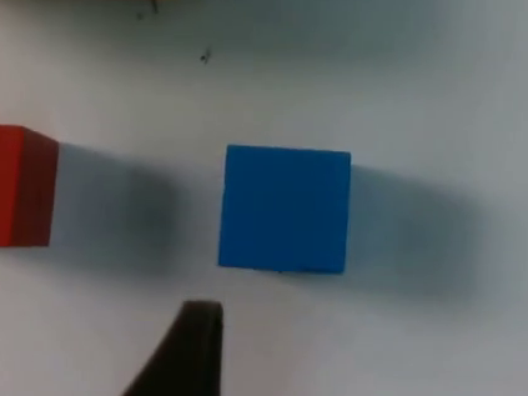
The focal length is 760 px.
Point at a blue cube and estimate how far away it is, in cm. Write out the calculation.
Position in the image: (285, 207)
Endpoints: (222, 205), (348, 214)
Span in the image = √((348 - 222)² + (214 - 205)²) = 126 px
Physical span ≈ 5.0 cm
Depth = focal length · physical span / span in the image = 760 · 5.0 / 126 = 30.2 cm
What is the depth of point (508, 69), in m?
0.359
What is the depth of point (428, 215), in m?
0.351
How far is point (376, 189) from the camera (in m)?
0.354
